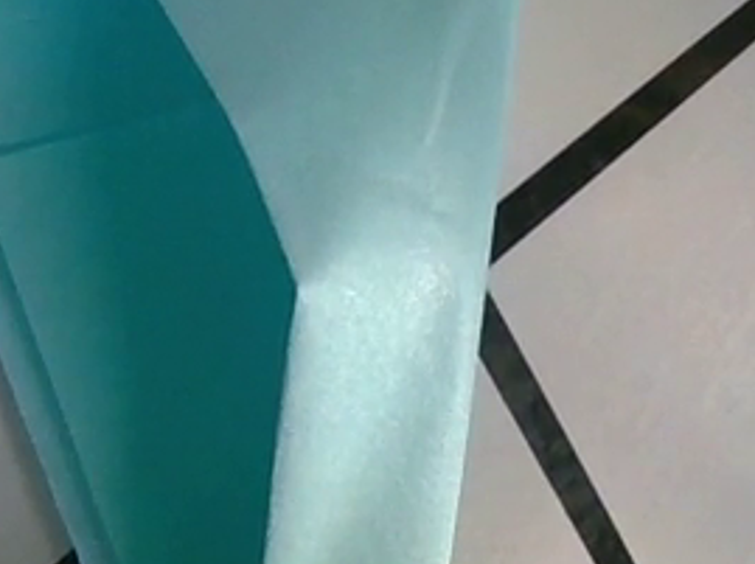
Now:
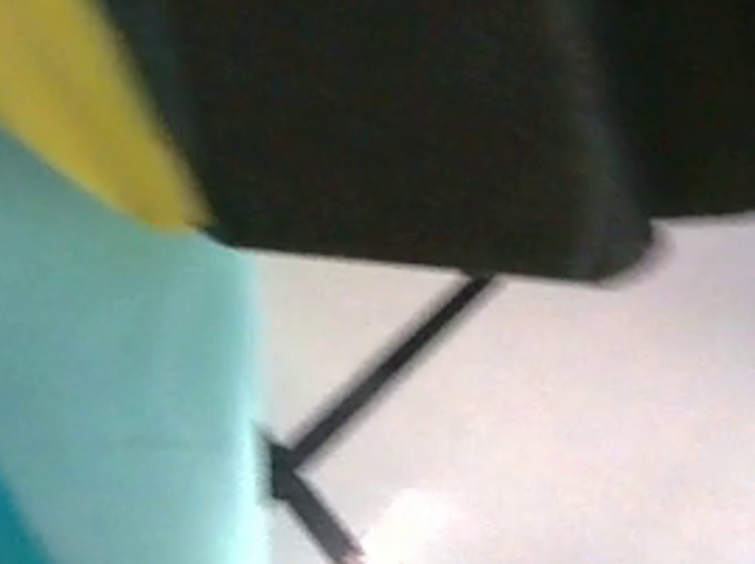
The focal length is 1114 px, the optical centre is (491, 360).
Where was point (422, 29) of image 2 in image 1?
out of view
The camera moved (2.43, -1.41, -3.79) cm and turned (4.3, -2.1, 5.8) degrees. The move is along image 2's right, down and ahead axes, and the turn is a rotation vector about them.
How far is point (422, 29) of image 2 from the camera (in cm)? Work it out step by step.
Same point in image 1: out of view, so can't triangulate
Depth ~ 7.6 cm
